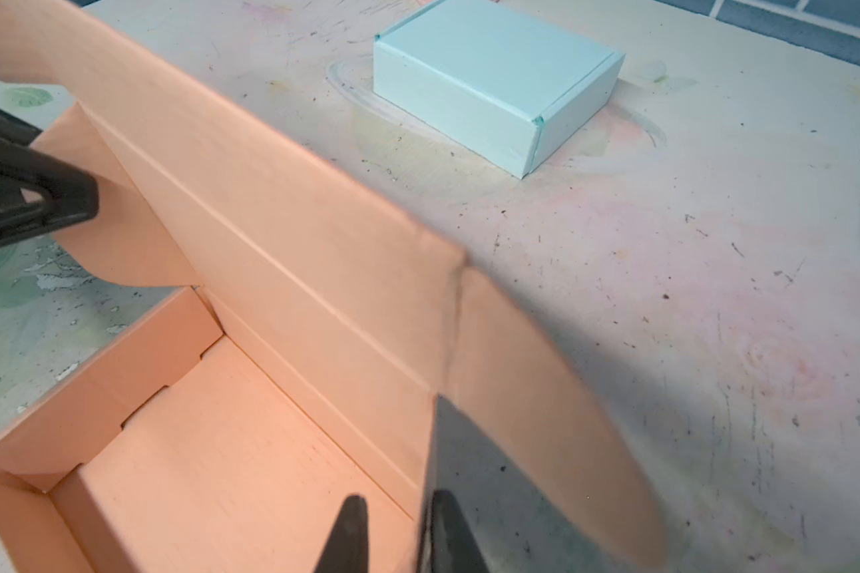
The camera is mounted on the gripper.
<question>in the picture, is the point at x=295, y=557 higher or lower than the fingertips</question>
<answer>Lower.</answer>
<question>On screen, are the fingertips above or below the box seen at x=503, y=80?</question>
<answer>Below.</answer>
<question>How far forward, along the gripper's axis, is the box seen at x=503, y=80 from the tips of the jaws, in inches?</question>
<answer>10.4</answer>
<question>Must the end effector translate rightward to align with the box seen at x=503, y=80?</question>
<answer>Yes.</answer>
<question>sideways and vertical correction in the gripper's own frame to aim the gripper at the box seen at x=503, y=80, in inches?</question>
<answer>right 3.2 / up 2.0</answer>
